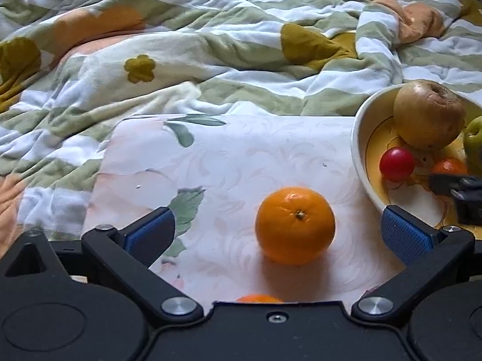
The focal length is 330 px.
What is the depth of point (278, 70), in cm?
68.7
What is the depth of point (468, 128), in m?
0.295
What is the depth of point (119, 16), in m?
0.699
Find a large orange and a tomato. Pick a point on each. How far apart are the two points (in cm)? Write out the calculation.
Large orange: at (295, 224), depth ≈ 21.6 cm
Tomato: at (397, 164), depth ≈ 27.5 cm
Difference across the image ≈ 9.8 cm
Depth difference = 27.5 - 21.6 = 5.9 cm
Total distance = √(difference across the image² + depth difference²) = √(9.8² + 5.9²) = 11.4 cm
